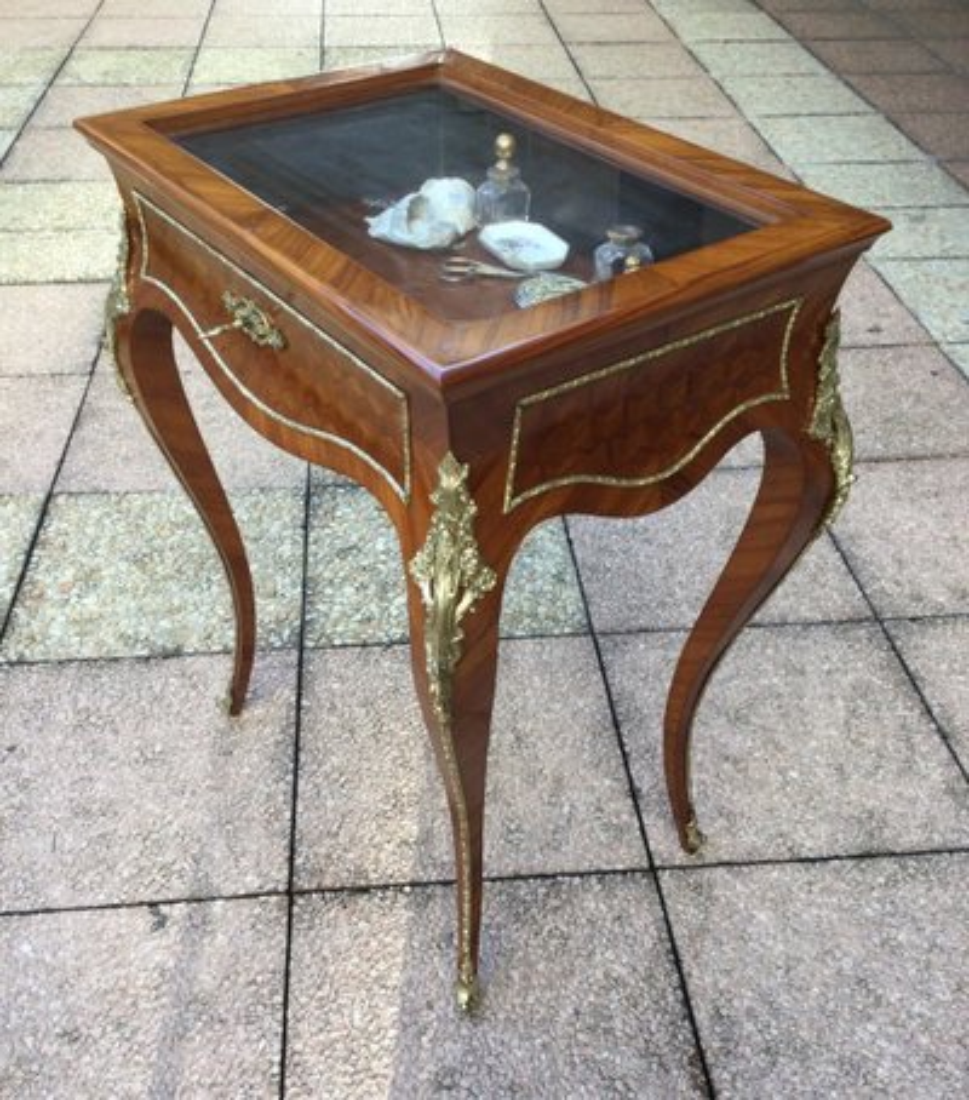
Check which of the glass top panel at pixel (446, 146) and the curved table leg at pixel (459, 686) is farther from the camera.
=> the glass top panel
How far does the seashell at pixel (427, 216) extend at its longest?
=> 0.11 m
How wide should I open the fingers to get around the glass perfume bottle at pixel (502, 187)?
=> 0.05 m
